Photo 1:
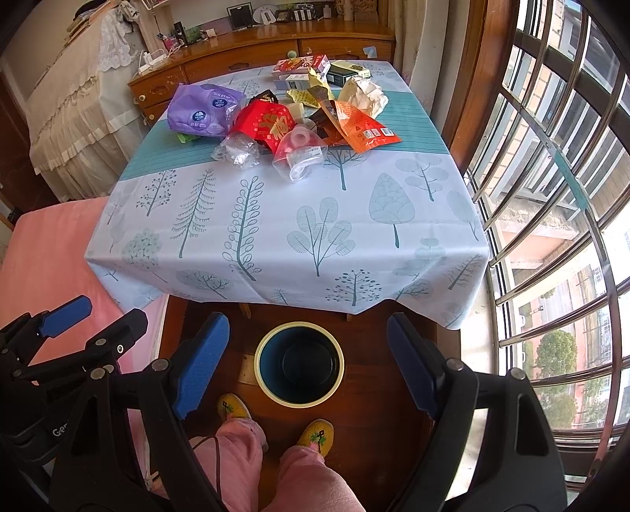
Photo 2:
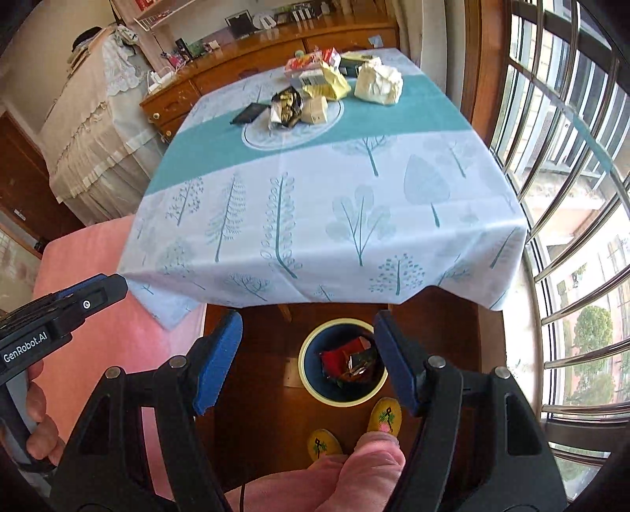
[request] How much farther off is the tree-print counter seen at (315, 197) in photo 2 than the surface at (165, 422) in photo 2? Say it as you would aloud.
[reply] twenty-six centimetres
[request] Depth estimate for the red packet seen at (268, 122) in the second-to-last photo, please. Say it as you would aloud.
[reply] thirty-three centimetres
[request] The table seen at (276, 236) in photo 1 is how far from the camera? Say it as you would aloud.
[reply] twenty-nine centimetres
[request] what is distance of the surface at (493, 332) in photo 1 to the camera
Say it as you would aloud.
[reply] forty-nine centimetres
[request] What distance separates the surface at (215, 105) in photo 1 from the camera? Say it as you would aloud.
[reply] thirty-four centimetres
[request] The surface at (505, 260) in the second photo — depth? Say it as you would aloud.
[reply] twenty-seven centimetres
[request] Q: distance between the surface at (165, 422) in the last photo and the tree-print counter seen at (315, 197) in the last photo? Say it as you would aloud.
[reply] twenty-nine centimetres
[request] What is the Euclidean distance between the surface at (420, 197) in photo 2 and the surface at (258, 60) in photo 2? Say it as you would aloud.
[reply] eighty-five centimetres
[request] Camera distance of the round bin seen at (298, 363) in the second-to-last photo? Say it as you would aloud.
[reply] eighty-one centimetres
